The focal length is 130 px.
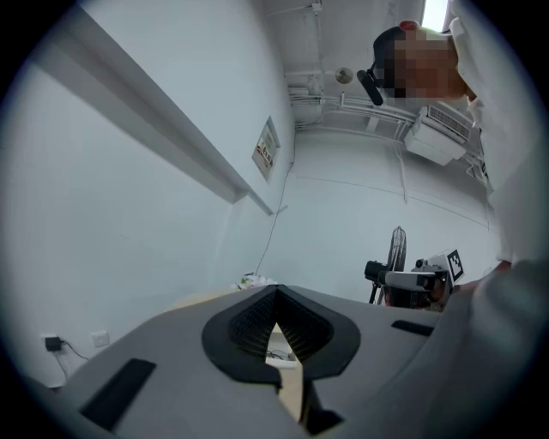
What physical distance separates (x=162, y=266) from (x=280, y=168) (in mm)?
1641

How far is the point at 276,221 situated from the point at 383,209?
1.60 metres

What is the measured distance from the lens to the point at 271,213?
1835 mm

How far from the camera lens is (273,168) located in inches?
59.79

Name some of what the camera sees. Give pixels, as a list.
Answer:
- case (280,351)

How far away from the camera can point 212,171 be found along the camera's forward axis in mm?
844

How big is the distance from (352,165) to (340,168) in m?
0.22

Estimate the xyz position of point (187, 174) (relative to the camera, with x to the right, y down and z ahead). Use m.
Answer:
(-0.517, -0.267, 0.662)

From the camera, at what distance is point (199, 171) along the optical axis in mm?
741

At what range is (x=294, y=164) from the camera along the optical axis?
2037mm

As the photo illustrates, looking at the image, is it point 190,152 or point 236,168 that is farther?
point 236,168

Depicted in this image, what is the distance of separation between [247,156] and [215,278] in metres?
1.07

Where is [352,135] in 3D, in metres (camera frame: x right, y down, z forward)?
(1.424, -1.540, 1.895)

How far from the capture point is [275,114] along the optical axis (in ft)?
4.06

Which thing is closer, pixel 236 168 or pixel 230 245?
pixel 236 168

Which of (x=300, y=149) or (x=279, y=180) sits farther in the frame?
(x=300, y=149)

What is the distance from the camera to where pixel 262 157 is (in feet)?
4.21

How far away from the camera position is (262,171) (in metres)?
1.33
